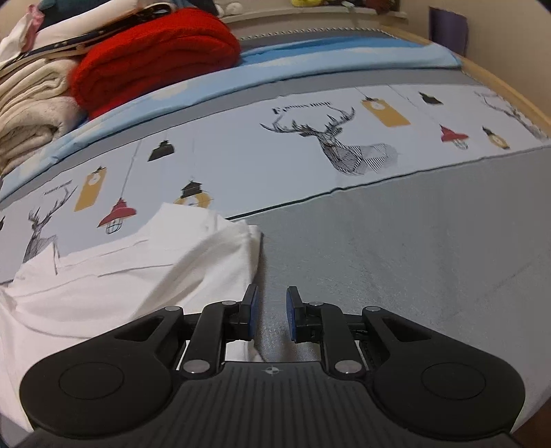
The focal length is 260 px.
Q: Depth ordering question: the point at (292, 162) in front of the point at (395, 322) relative to the camera? (Y/N)
A: N
Q: Can you tell me whether the point at (358, 30) or the point at (302, 265) is closer to the camera?
A: point at (302, 265)
Q: What's the camera's distance to the point at (191, 54)? Report lengths in inches.
A: 24.5
Q: Along the viewing direction, how far away is the point at (334, 321)? Report lengths in inches.
A: 3.3
Q: From where this photo was taken, how far away is the point at (311, 225)? Report lengths in inches.
A: 11.7
Q: How far is it from the point at (358, 30) over to the point at (302, 265)? Report lengths in inches.
A: 54.2
